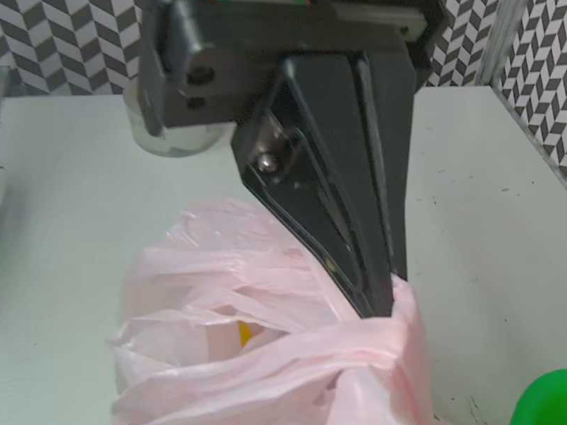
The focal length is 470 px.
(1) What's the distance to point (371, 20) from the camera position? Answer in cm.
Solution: The depth is 16 cm.
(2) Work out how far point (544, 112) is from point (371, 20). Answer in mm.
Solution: I get 676 mm.
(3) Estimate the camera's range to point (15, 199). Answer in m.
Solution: It's about 0.58 m away.
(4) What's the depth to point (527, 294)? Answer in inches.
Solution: Depth: 20 in.
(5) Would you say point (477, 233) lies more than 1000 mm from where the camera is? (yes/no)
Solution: no
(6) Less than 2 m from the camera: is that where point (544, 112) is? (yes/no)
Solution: yes
